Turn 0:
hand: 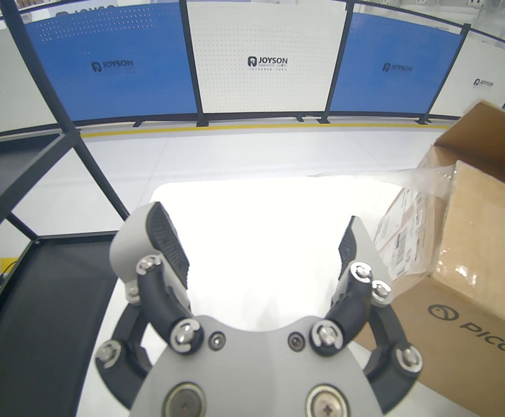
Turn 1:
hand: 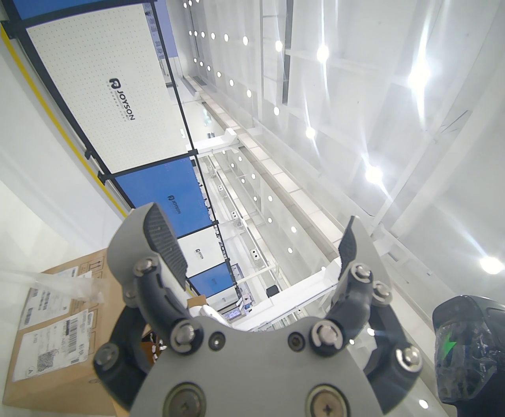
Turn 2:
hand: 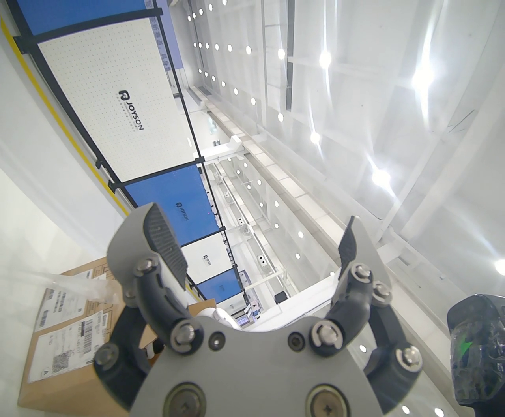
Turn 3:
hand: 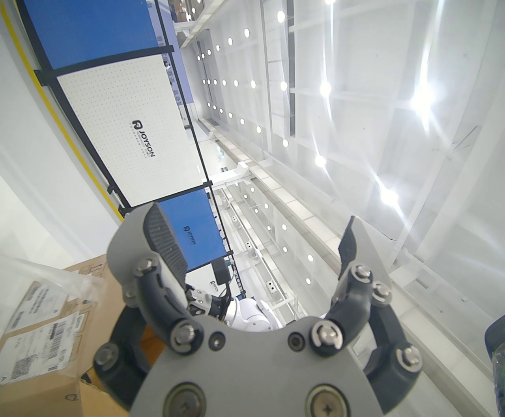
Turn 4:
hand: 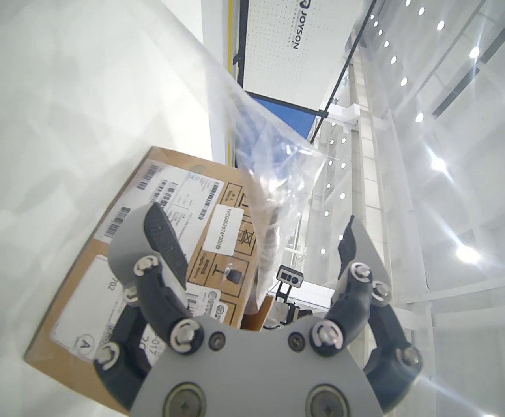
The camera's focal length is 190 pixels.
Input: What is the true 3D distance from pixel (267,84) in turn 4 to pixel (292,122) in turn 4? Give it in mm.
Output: 538
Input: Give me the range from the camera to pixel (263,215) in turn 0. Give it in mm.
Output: 366
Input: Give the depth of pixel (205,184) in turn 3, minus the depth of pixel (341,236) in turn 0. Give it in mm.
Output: 2264
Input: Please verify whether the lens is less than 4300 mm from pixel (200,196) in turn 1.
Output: Yes
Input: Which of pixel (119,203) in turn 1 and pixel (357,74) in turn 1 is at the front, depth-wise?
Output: pixel (119,203) in turn 1
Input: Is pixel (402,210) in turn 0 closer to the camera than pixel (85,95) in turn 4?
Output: No
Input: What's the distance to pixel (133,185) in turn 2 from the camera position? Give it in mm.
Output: 2386
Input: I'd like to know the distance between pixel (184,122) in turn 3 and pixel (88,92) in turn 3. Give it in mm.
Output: 898
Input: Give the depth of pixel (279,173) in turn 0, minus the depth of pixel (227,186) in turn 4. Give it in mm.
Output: 1388
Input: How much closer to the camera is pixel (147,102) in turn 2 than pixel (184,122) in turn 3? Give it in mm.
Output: 287
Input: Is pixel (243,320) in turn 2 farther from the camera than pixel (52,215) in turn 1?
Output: Yes
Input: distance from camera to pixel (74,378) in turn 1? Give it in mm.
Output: 226
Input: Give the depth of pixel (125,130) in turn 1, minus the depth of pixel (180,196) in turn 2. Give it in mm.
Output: -765
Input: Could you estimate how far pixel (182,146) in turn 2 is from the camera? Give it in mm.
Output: 2336
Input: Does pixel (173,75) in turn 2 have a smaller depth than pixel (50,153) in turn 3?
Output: No
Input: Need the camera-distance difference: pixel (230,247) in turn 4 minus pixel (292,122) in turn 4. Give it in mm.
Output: -2213
